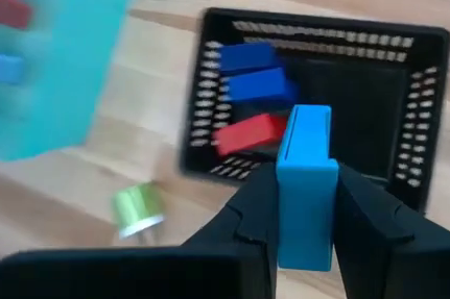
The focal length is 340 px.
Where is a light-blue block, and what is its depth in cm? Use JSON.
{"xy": [307, 170], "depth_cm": 8.7}
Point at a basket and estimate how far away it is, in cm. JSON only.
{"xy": [368, 66], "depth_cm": 24.5}
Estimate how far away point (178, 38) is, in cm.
28.4
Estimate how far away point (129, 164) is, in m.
0.291
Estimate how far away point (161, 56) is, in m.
0.287
